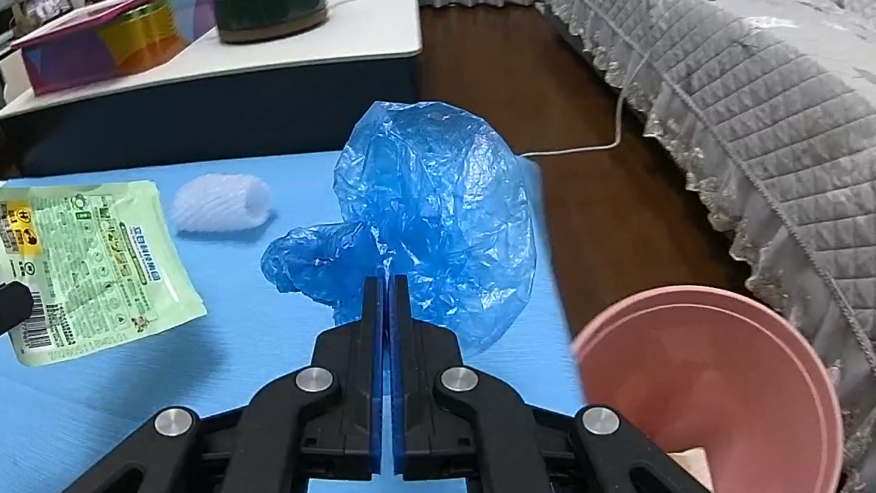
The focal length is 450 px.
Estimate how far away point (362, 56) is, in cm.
41.1
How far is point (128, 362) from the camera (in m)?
0.262
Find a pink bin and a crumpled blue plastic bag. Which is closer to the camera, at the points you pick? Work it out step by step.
Pink bin: pixel (716, 392), depth ≈ 30.0 cm
Crumpled blue plastic bag: pixel (436, 208), depth ≈ 14.7 cm
Compare the depths: 14.7 < 30.0
Closer to the camera: crumpled blue plastic bag
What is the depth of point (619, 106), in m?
1.122
